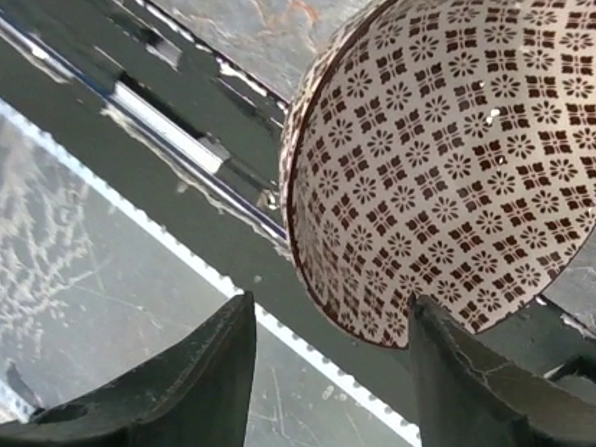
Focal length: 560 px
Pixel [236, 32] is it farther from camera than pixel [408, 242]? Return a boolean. True
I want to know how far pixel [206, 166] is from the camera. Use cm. 29.0
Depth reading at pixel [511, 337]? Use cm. 23.9
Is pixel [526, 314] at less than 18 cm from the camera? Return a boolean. False
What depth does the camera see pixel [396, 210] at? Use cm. 19.2
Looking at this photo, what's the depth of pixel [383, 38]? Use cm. 16.3
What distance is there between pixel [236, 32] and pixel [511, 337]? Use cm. 17.8
